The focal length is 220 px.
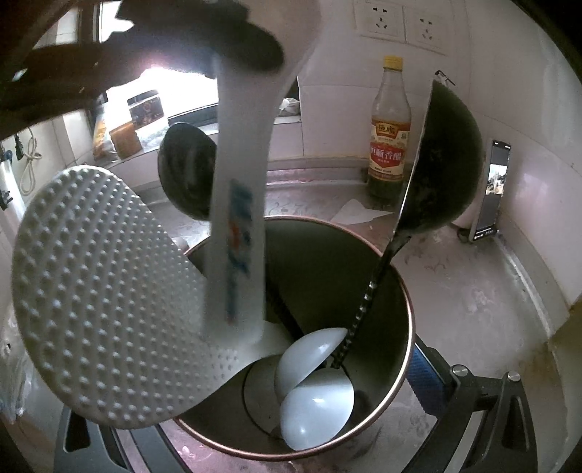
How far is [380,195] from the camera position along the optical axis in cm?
34.5

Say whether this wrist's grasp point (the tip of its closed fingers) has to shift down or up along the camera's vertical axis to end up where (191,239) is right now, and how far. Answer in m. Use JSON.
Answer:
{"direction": "up", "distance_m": 0.059}

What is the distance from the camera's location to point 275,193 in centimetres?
38.4

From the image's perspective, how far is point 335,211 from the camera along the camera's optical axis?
1.091 ft

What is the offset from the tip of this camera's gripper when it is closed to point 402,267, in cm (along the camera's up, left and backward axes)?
(2.1, -12.6, -11.5)

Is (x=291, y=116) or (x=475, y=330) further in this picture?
(x=291, y=116)

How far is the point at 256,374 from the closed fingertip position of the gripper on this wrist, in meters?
0.081

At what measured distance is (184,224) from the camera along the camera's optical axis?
1.130 feet

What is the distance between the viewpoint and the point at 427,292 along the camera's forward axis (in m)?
0.215

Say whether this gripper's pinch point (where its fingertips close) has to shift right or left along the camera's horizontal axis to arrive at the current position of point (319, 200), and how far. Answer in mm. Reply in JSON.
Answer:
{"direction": "right", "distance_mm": 40}

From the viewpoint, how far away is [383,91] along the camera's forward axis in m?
0.255

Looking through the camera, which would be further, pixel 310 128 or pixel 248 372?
pixel 310 128

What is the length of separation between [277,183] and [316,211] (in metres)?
0.115

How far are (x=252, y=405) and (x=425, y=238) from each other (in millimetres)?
290

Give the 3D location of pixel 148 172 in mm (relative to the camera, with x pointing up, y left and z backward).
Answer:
(175, 312, -385)

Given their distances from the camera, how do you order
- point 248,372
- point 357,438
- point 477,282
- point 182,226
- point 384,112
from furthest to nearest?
1. point 182,226
2. point 384,112
3. point 477,282
4. point 248,372
5. point 357,438

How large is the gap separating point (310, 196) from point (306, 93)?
0.180 m

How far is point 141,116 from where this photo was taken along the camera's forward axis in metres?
0.312

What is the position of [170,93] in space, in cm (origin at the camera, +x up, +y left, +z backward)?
(41.4, 31.8, -40.5)

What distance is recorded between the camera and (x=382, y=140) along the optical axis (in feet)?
0.942

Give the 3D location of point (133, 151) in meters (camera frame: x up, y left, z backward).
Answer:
(0.233, 0.363, -0.374)

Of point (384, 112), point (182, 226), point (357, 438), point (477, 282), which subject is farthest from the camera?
point (182, 226)

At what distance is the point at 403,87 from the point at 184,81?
49.7 centimetres

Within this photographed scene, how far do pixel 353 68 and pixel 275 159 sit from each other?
218mm

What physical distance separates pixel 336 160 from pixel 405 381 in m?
0.357

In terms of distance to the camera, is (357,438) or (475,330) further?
(475,330)

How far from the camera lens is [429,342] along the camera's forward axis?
0.173m
